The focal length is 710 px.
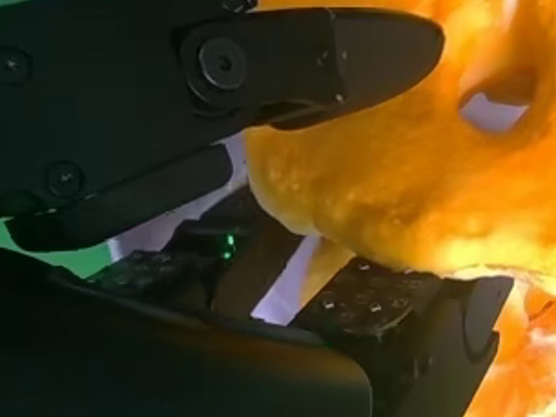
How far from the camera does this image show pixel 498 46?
0.119 metres

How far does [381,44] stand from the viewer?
96mm

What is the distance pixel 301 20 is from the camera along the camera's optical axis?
0.087m

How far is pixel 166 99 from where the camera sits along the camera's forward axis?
0.270ft

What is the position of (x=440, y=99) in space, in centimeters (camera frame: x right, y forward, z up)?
(2.7, 11.5, 1.8)

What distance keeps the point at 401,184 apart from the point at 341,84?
0.026 metres

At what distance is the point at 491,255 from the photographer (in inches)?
4.19

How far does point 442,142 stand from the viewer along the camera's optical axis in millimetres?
113

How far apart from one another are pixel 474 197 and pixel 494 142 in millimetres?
11

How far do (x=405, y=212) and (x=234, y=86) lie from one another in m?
0.039

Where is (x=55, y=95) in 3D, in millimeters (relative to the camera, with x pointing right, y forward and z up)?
(-22, 76, 12)

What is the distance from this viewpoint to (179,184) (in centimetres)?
8.8

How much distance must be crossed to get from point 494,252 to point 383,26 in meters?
0.038

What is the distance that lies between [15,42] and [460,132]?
0.068 meters

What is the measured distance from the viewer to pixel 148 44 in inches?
3.16

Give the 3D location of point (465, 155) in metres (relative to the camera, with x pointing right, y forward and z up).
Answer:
(0.030, 0.111, 0.009)

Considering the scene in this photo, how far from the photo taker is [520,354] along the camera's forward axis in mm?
193
